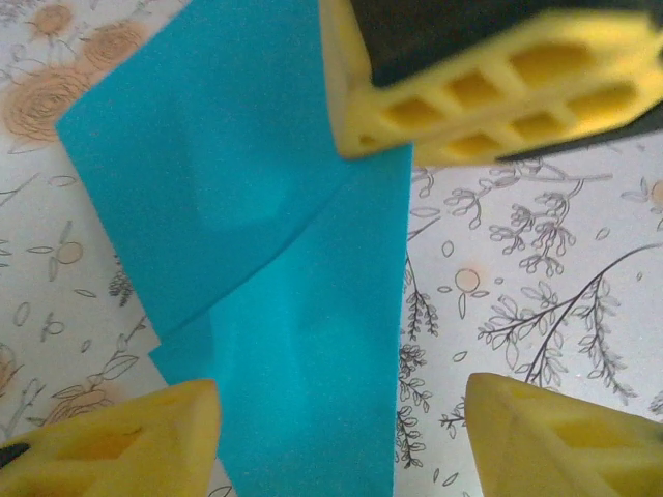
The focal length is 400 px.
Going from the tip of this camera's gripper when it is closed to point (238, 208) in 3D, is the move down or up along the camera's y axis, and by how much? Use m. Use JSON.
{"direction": "up", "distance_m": 0.047}

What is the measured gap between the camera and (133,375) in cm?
13.3

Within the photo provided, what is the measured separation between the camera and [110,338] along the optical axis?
0.453 ft

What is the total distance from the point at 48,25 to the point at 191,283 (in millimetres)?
172

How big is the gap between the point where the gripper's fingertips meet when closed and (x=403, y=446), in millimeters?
47

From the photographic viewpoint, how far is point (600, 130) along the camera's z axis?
72mm

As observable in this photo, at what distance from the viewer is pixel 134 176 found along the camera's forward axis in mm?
137

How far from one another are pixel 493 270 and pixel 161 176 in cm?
12.2

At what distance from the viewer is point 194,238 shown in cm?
12.8

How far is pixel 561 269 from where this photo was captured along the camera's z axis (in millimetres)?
150

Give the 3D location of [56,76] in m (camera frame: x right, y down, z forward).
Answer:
(-0.130, -0.081, 0.186)

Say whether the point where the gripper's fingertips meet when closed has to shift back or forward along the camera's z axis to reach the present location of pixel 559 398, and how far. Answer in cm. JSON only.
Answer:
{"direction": "back", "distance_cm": 1.7}

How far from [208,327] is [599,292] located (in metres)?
0.138

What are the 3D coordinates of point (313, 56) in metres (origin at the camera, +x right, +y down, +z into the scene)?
(-0.006, -0.056, 0.117)

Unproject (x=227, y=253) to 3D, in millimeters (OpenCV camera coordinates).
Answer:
(-33, 1, 123)

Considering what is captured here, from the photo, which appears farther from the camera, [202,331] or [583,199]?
[583,199]

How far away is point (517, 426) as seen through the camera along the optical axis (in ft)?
0.224

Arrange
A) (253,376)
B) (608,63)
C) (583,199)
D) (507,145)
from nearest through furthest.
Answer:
(608,63)
(507,145)
(253,376)
(583,199)

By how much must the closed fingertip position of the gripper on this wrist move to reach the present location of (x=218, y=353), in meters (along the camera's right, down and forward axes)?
(-0.037, -0.003, 0.026)

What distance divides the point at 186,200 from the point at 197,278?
0.083ft

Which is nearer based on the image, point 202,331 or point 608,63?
point 608,63

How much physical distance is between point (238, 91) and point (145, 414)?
9.6 cm

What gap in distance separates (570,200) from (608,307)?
0.045 m

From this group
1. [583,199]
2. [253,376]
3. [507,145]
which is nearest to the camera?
[507,145]

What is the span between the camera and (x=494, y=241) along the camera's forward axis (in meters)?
0.154

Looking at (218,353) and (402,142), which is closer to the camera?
(402,142)

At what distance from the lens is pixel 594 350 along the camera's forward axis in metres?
0.138
